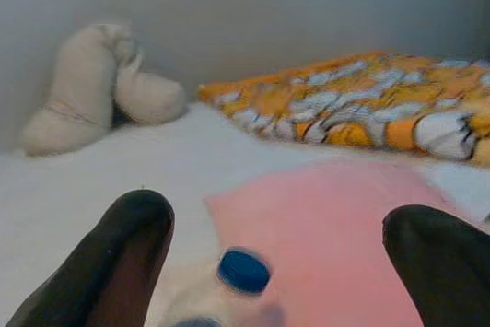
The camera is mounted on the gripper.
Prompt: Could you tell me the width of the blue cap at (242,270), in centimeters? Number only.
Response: 2.8

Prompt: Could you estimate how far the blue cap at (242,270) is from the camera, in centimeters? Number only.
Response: 20.1

